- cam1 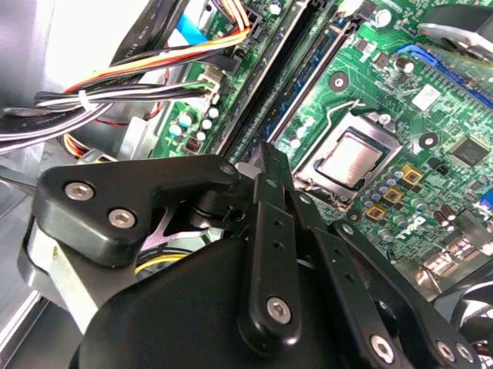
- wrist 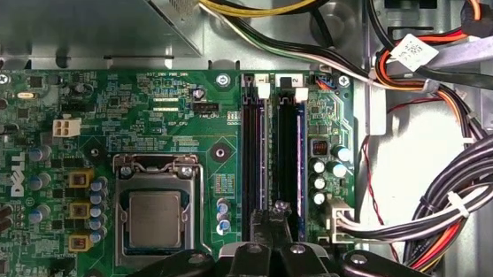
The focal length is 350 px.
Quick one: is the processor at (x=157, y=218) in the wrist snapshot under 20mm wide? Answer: no
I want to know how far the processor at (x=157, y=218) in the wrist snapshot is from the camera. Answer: ~202mm
